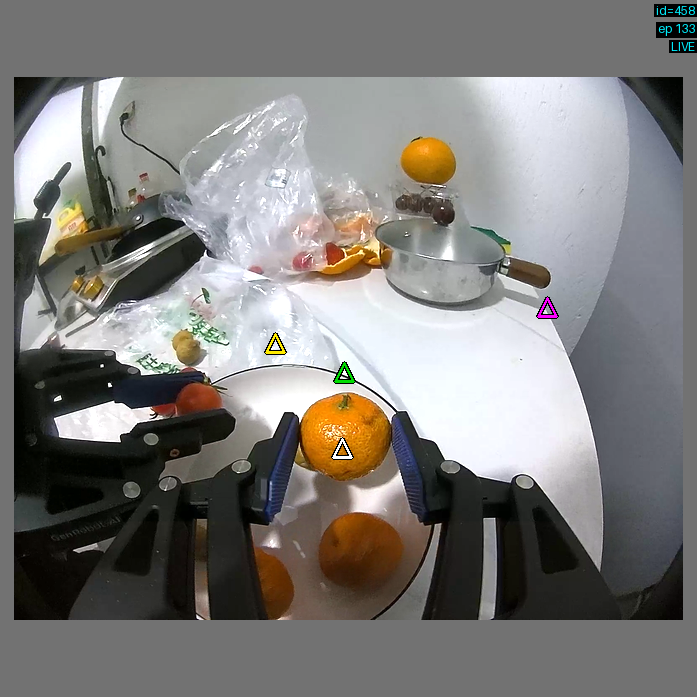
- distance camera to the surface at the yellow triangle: 22.4 centimeters
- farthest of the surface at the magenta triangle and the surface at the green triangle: the surface at the magenta triangle
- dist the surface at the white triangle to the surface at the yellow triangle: 14.5 centimeters
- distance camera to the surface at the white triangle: 10.0 centimeters
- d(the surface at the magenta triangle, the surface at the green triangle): 61.2 centimeters
